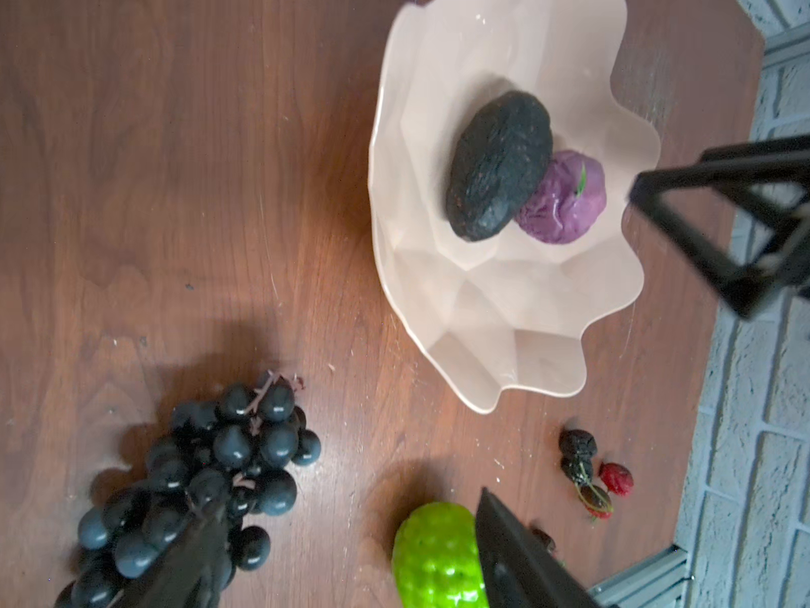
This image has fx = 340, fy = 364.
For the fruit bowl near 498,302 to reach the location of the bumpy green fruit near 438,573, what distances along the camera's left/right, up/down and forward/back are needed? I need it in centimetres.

5.3 to the left, then 16.4 down, then 3.4 back

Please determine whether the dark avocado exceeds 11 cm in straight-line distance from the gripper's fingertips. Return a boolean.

true

